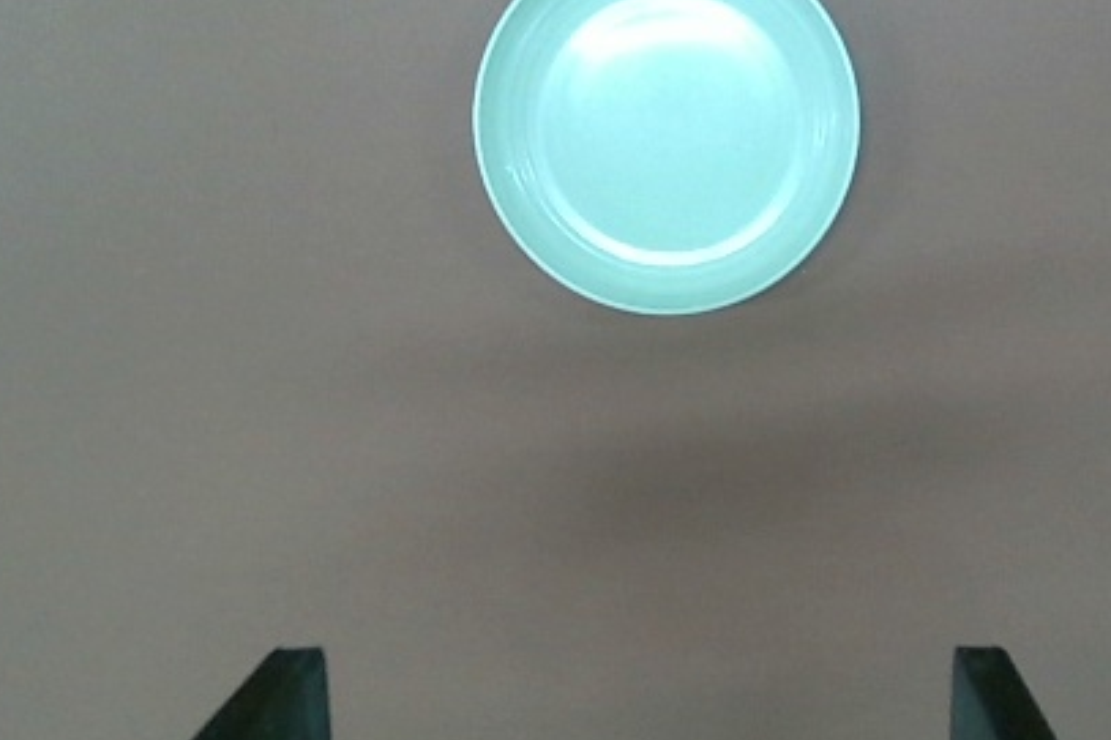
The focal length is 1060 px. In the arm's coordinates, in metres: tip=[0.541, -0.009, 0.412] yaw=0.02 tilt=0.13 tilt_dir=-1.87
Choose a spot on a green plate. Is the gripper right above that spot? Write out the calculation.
Green plate: pixel (667, 96)
Going straight down, the gripper lands at: (721, 228)
Offset right in the image ≈ -0.028 m
Offset up in the image ≈ 0.070 m
Image right, in the arm's axes = (cos(yaw), sin(yaw)) = (cos(0.02), sin(0.02)) = (1.000, 0.020)
Image up, in the arm's axes = (-sin(yaw), cos(yaw)) = (-0.020, 1.000)
Move = offset right × image right + offset up × image up = -0.028 × (1.000, 0.020) + 0.070 × (-0.020, 1.000) = (-0.029, 0.069) m
Goal = tip + move = (0.541, -0.009) + (-0.029, 0.069) = (0.512, 0.060) m
Distance to move = √((-0.029)² + 0.069²) = 0.075 m
Lined up (within 0.02 m)? 0.075 ≥ 0.02, so no
